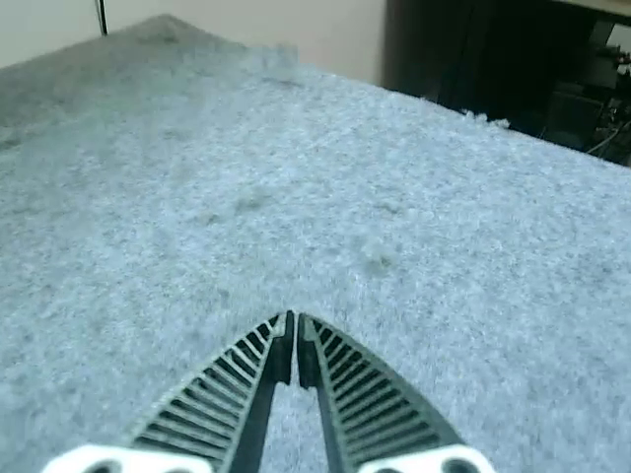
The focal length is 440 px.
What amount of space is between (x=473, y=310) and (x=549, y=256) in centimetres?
6.8

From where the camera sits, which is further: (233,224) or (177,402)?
(233,224)

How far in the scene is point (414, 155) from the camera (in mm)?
334

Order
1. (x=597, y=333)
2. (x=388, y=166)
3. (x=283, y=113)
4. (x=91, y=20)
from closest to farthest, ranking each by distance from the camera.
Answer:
(x=597, y=333) < (x=388, y=166) < (x=283, y=113) < (x=91, y=20)

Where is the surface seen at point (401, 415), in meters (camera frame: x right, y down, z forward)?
(0.015, 0.036, 0.089)

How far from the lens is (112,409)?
187 mm

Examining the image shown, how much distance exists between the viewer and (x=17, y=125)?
33.9 centimetres

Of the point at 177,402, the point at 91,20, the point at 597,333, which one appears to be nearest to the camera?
the point at 177,402

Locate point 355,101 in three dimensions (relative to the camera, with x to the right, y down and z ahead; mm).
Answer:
(25, -119, 391)

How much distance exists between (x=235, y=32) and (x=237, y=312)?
1.707 ft

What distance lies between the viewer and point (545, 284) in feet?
0.81

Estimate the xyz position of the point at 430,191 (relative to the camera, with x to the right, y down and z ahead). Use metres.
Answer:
(0.071, -0.031, 0.303)

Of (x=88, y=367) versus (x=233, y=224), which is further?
(x=233, y=224)

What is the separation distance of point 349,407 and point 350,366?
0.01 metres

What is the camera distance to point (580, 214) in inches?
11.41

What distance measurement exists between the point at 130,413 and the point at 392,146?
0.820 feet

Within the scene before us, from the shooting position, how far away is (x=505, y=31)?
3.096 ft

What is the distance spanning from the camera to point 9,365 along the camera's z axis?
19.9 cm

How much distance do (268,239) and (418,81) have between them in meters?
1.05

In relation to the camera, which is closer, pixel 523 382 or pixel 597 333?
pixel 523 382

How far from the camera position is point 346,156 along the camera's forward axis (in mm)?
329

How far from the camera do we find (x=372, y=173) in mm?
315

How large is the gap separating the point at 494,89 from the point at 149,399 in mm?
1067
